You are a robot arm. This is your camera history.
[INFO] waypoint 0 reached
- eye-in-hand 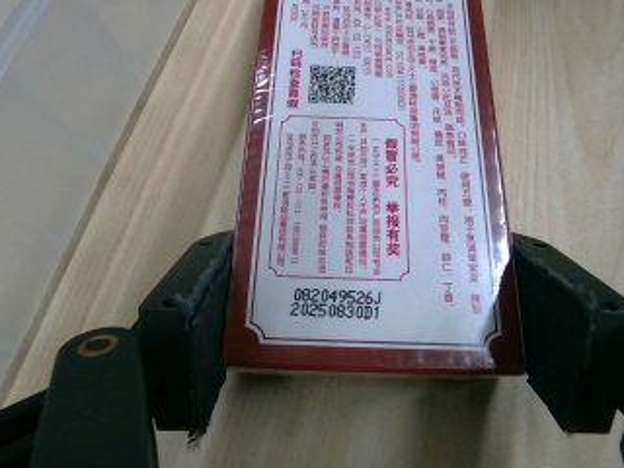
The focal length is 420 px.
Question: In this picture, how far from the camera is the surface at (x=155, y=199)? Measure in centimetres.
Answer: 12.0 cm

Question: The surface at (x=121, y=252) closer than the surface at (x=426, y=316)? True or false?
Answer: false

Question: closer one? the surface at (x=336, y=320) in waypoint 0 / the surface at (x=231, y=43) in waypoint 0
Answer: the surface at (x=336, y=320) in waypoint 0

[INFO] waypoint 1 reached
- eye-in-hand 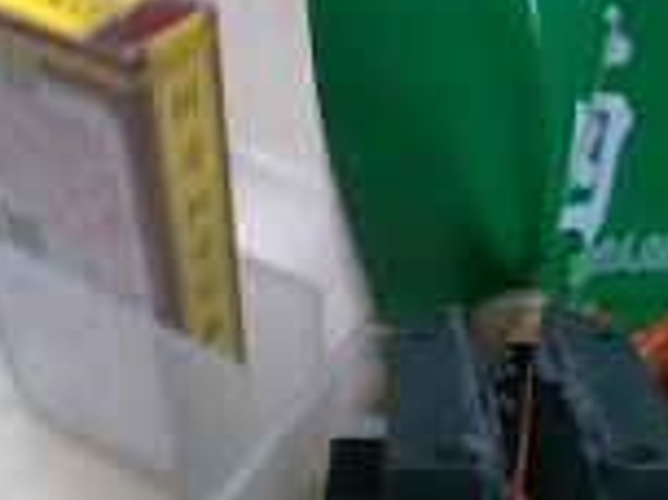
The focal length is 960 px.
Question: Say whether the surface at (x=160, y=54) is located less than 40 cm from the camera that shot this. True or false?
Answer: true

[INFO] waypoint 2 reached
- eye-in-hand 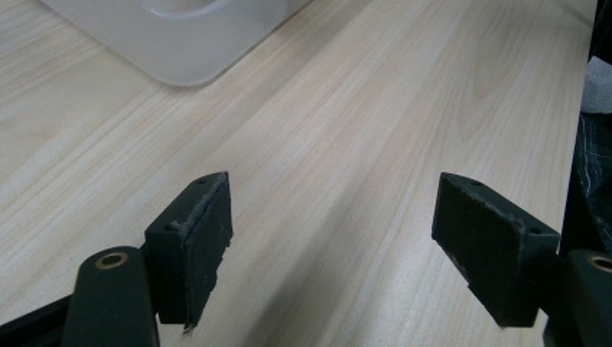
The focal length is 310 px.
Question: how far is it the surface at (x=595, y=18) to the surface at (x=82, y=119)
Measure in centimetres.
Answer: 42.7 cm

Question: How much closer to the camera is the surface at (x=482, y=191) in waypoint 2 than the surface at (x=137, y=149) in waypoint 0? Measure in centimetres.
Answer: 4.2 cm

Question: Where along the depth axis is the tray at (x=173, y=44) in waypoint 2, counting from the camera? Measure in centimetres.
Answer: 13.2 cm

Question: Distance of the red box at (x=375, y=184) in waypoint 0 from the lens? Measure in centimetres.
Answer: 8.2 cm

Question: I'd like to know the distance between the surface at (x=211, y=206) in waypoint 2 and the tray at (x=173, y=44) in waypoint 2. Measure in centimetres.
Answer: 8.8 cm

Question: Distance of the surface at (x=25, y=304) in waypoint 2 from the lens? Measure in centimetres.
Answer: 11.4 cm

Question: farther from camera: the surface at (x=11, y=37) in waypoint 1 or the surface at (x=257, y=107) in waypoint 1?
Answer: the surface at (x=257, y=107) in waypoint 1

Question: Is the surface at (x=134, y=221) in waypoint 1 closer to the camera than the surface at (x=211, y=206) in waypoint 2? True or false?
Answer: false

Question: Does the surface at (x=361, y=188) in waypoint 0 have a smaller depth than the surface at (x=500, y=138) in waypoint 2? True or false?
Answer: true

